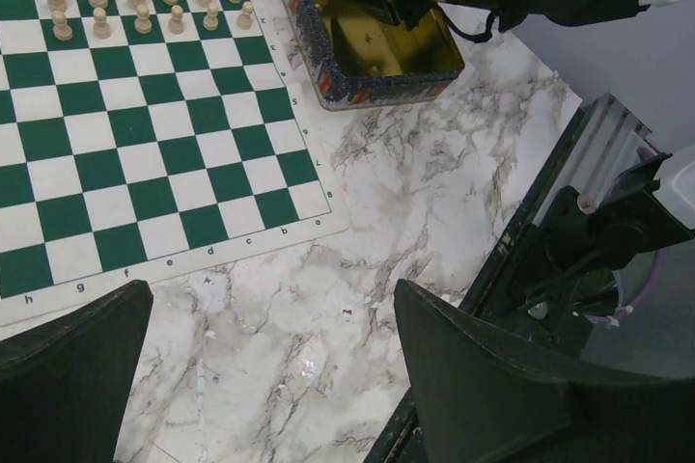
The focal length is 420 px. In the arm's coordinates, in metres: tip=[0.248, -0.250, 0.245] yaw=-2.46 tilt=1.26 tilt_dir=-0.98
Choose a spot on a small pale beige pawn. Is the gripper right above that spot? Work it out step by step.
Small pale beige pawn: at (141, 23)
Where the gripper would land: (204, 354)
Gap right in the image ~ -0.090 m
Gap up in the image ~ 0.322 m
Image right, in the arm's axes = (cos(yaw), sin(yaw)) = (cos(-2.46), sin(-2.46)) = (-0.777, -0.630)
Image up, in the arm's axes = (-sin(yaw), cos(yaw)) = (0.630, -0.777)
Move = gap right * image right + gap up * image up = -0.090 * (-0.777, -0.630) + 0.322 * (0.630, -0.777) = (0.273, -0.193) m
Goal = tip + move = (0.248, -0.250) + (0.273, -0.193) = (0.521, -0.443) m
Distance to move = sqrt(0.273**2 + (-0.193)**2) = 0.334 m
Lined up (within 0.02 m)? 0.334 >= 0.02, so no
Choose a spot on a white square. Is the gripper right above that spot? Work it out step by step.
White square: at (109, 207)
Where the gripper would land: (204, 354)
Gap right in the image ~ -0.091 m
Gap up in the image ~ 0.121 m
Image right, in the arm's axes = (cos(yaw), sin(yaw)) = (cos(-2.46), sin(-2.46)) = (-0.777, -0.630)
Image up, in the arm's axes = (-sin(yaw), cos(yaw)) = (0.630, -0.777)
Move = gap right * image right + gap up * image up = -0.091 * (-0.777, -0.630) + 0.121 * (0.630, -0.777) = (0.147, -0.037) m
Goal = tip + move = (0.248, -0.250) + (0.147, -0.037) = (0.395, -0.287) m
Distance to move = sqrt(0.147**2 + (-0.037)**2) = 0.152 m
Lined up (within 0.02 m)? 0.152 >= 0.02, so no
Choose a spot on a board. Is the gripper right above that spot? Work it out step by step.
Board: at (135, 159)
Where the gripper would land: (204, 354)
Gap right in the image ~ -0.076 m
Gap up in the image ~ 0.170 m
Image right, in the arm's axes = (cos(yaw), sin(yaw)) = (cos(-2.46), sin(-2.46)) = (-0.777, -0.630)
Image up, in the arm's axes = (-sin(yaw), cos(yaw)) = (0.630, -0.777)
Move = gap right * image right + gap up * image up = -0.076 * (-0.777, -0.630) + 0.170 * (0.630, -0.777) = (0.166, -0.084) m
Goal = tip + move = (0.248, -0.250) + (0.166, -0.084) = (0.414, -0.334) m
Distance to move = sqrt(0.166**2 + (-0.084)**2) = 0.186 m
Lined up (within 0.02 m)? 0.186 >= 0.02, so no
